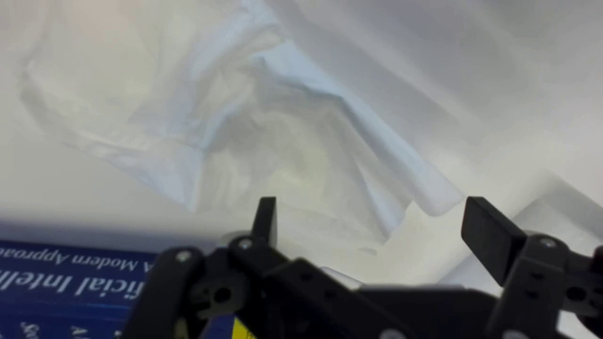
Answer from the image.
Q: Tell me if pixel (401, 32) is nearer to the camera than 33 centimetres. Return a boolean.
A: true
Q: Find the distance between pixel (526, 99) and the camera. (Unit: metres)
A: 0.173 metres
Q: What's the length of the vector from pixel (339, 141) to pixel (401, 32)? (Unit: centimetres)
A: 5.8 centimetres
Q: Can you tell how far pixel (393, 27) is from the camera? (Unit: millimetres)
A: 151 millimetres
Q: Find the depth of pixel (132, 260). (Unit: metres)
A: 0.203 metres
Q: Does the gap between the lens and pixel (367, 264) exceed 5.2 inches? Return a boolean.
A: true
